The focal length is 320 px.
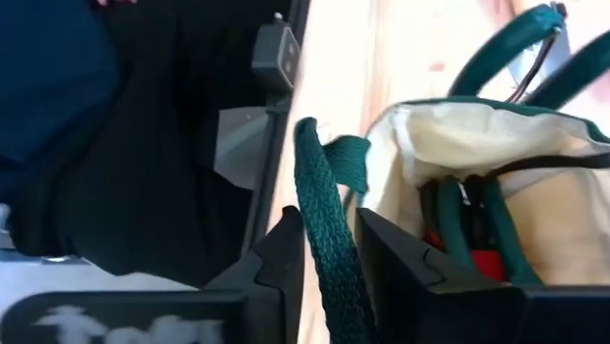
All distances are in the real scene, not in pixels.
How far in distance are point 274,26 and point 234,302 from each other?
0.280 meters

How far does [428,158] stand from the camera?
0.186 meters

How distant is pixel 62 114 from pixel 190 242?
0.229m

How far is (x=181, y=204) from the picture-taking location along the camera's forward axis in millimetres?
416

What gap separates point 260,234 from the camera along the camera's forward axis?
0.924 feet

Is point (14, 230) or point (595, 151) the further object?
point (14, 230)

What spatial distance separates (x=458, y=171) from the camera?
0.669 feet

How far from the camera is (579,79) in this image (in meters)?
0.135

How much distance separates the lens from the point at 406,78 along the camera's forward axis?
0.298 m

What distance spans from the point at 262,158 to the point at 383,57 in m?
0.152

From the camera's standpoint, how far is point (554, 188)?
0.177 m

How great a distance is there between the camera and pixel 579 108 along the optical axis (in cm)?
26.4

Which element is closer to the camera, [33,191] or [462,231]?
[462,231]

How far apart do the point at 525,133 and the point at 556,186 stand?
5.3cm

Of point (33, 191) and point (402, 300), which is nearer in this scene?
point (402, 300)

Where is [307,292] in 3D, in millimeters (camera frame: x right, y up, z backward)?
(2, -97, -256)

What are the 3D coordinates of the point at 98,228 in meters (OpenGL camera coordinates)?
(-0.275, -0.076, -0.423)

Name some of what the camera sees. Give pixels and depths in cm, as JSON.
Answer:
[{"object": "green loop handle", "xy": [322, 208], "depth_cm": 9.8}]
